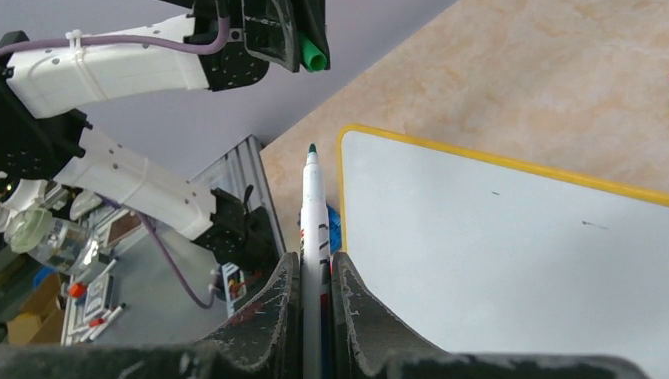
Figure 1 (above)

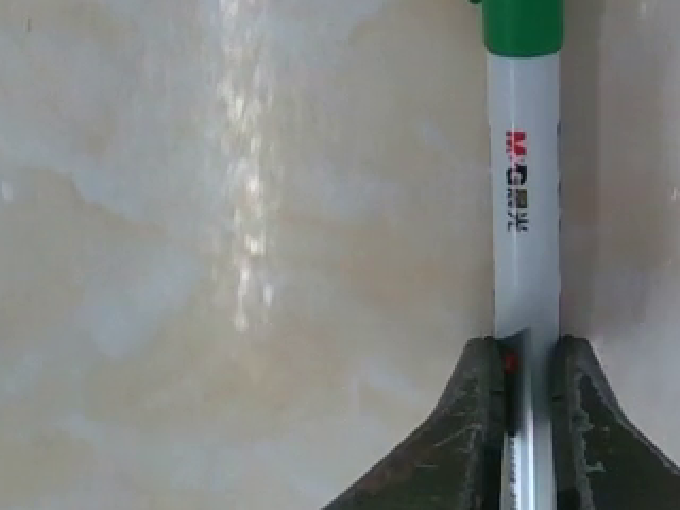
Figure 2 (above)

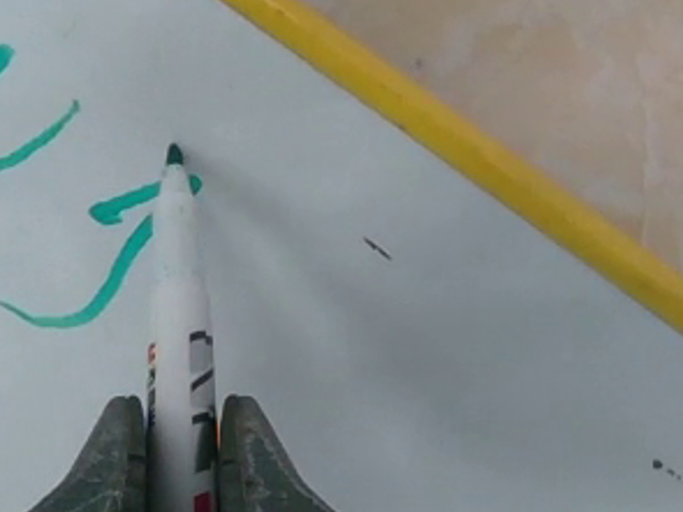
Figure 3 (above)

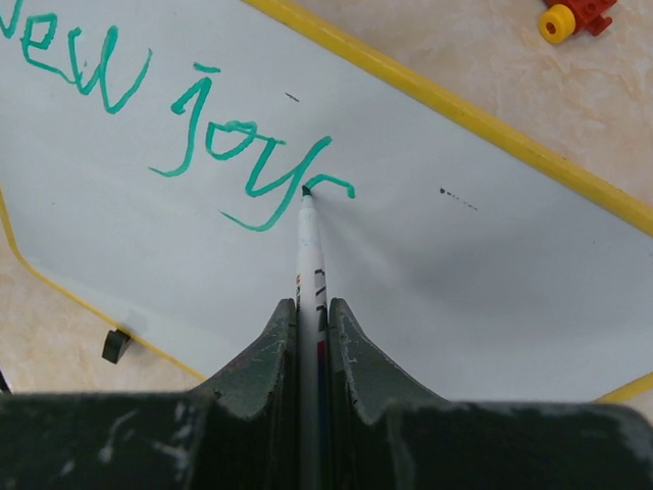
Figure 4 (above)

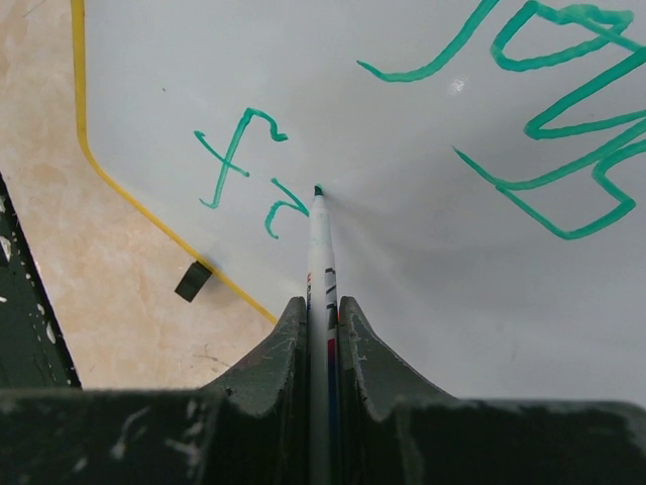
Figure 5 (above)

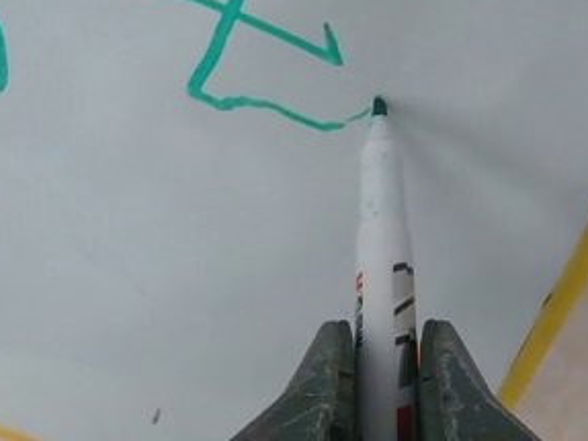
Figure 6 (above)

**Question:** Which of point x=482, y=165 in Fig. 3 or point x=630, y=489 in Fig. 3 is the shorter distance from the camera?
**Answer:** point x=482, y=165 in Fig. 3

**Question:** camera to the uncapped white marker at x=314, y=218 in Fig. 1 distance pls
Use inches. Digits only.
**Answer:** 6

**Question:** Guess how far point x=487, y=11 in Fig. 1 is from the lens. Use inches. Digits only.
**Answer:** 29

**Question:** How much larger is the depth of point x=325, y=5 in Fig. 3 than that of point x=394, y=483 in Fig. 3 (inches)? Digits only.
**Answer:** 8

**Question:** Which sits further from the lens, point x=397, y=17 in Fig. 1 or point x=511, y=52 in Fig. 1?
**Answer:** point x=397, y=17 in Fig. 1

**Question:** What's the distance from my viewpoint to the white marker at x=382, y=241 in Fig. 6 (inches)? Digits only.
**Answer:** 6

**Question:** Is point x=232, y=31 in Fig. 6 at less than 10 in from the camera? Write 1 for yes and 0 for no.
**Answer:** 1

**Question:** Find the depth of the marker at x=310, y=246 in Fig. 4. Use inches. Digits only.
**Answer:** 6

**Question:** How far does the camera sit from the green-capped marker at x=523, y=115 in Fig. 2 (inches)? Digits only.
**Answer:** 5

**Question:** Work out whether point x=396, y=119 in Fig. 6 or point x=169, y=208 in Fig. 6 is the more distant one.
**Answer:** point x=169, y=208 in Fig. 6

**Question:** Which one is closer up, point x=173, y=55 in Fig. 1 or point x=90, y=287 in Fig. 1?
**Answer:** point x=173, y=55 in Fig. 1

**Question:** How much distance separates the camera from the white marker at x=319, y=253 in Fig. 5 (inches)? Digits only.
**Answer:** 6

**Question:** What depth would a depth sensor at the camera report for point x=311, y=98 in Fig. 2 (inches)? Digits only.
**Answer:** 5

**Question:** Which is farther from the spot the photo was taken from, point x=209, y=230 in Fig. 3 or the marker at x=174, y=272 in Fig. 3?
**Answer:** point x=209, y=230 in Fig. 3

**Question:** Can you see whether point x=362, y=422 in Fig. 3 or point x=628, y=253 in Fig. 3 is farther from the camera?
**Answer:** point x=362, y=422 in Fig. 3

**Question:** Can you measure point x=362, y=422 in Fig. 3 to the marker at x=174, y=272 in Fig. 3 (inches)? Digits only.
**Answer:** 3

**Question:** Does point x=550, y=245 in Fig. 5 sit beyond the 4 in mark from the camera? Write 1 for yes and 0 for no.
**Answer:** 1

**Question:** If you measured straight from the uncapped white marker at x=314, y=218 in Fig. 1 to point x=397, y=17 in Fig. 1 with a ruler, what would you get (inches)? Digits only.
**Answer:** 31

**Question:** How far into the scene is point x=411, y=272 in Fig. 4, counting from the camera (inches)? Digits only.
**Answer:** 7

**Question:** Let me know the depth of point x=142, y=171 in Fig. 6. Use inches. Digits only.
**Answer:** 9

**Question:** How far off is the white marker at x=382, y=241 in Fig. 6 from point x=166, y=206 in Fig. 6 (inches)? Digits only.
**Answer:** 4

